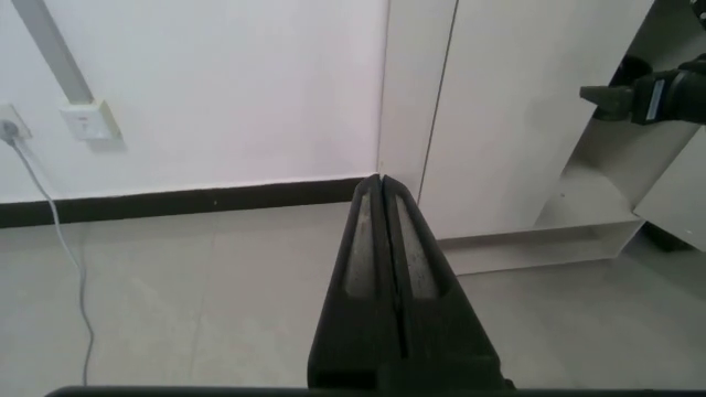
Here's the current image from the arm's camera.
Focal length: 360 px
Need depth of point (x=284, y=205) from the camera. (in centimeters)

68.3

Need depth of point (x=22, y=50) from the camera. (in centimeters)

47.1

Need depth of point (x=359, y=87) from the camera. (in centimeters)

57.1

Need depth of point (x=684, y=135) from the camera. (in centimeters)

49.5

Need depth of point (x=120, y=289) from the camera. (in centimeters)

57.6

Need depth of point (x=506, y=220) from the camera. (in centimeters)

52.5

